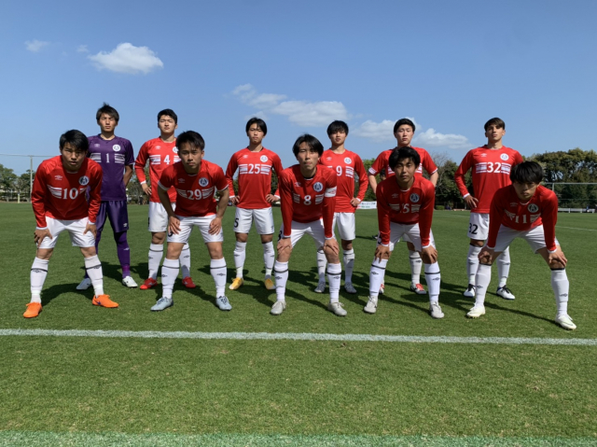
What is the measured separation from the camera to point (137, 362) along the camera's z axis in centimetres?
294

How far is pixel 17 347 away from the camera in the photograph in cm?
316

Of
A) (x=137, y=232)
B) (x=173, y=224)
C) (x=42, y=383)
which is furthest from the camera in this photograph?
(x=137, y=232)

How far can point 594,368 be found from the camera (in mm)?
2936

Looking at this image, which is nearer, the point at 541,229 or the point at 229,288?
the point at 541,229

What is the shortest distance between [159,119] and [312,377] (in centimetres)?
447

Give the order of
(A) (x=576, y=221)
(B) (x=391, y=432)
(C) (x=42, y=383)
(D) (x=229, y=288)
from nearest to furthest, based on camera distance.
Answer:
(B) (x=391, y=432) → (C) (x=42, y=383) → (D) (x=229, y=288) → (A) (x=576, y=221)

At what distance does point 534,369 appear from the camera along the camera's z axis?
2920 mm

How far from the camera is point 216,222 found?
14.9ft

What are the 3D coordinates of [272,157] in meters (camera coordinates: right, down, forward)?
(-0.38, -0.99, 5.66)

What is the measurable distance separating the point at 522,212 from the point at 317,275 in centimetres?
348

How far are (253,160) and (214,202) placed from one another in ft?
3.49

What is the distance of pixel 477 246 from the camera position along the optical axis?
536 centimetres

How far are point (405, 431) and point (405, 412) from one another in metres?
0.19

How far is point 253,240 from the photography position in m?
11.7

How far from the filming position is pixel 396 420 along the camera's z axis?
87.4 inches

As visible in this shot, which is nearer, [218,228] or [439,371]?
[439,371]

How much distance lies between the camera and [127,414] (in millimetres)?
2240

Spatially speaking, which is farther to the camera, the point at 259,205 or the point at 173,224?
the point at 259,205

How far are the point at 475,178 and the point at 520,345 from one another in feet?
8.94

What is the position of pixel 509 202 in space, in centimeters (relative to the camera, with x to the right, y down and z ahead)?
(230, -22, 413)

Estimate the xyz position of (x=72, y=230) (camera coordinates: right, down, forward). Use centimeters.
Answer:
(-264, 8, 442)

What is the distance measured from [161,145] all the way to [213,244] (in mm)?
2026
